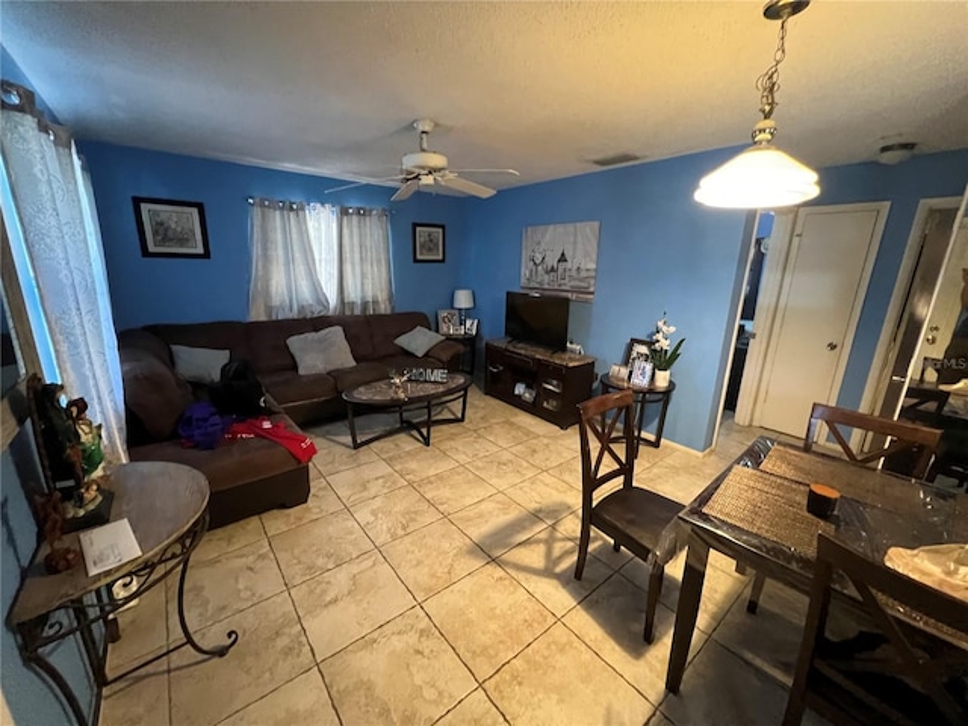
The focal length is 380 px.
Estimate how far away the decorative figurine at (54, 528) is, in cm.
102.2
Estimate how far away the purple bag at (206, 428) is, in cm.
221.9
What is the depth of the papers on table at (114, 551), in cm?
104.6
